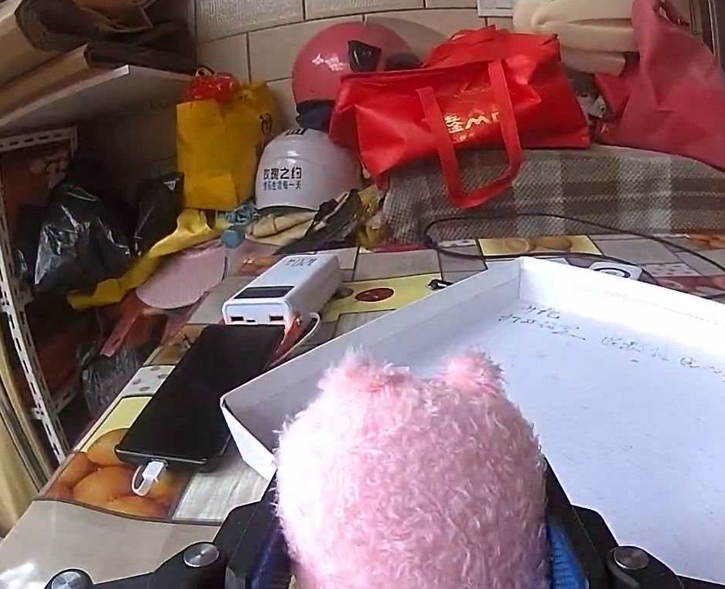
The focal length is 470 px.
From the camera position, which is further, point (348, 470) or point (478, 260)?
point (478, 260)

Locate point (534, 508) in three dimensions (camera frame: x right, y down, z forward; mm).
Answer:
(33, 41, 80)

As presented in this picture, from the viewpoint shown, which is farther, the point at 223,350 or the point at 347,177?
the point at 347,177

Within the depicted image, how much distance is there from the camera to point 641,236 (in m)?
0.586

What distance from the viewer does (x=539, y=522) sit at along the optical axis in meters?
0.080

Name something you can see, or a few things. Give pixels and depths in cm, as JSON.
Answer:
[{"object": "white shallow box", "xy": [650, 436], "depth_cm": 21.9}, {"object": "fluffy pink plush toy", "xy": [412, 527], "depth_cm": 7.2}, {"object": "phone", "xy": [205, 405], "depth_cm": 28.3}]

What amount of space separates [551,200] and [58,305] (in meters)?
1.013

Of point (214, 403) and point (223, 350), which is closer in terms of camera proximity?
point (214, 403)

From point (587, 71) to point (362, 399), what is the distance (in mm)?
921

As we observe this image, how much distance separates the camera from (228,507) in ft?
0.706

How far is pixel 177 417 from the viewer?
273 millimetres

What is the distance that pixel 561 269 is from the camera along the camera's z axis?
0.388m

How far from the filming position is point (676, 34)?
1.921 feet

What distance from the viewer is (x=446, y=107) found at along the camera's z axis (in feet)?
2.268

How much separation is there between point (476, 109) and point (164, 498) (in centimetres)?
65.9

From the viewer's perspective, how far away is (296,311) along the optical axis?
39.9cm

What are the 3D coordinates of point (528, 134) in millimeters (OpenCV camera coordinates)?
(250, -257, 680)

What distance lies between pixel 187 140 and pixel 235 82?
0.138 m
